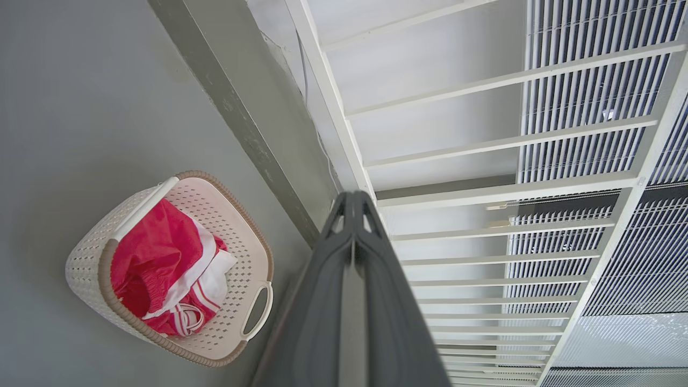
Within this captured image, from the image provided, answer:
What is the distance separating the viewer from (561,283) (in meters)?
1.159

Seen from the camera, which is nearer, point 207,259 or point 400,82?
point 207,259

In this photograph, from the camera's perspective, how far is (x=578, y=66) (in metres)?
0.584

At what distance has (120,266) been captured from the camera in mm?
342

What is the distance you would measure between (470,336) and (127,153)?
177.3 centimetres

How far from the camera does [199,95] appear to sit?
23.94 inches

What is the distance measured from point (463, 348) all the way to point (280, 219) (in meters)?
1.435

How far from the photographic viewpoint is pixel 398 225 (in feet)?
4.155

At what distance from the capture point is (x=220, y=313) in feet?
1.640

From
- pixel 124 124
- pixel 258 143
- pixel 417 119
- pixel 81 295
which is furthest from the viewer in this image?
pixel 417 119

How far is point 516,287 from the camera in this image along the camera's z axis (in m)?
1.250

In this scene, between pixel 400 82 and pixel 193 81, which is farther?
pixel 400 82

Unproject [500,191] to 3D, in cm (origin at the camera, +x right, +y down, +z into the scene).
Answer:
(51.0, 2.1, 84.6)

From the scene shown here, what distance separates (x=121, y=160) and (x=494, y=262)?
4.264 feet

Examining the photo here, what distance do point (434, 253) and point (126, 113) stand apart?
123.7 cm

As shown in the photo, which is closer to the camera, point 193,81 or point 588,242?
point 193,81

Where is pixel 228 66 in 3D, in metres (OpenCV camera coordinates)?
(-0.271, -0.277, 0.606)

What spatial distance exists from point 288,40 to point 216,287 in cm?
76.8

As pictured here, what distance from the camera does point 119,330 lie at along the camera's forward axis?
0.385 meters

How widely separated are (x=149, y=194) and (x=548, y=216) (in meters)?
1.203

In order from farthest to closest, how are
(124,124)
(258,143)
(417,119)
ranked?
(417,119)
(258,143)
(124,124)

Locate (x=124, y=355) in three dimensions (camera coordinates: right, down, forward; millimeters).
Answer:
(-341, 264, 384)

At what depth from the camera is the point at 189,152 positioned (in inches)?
22.05
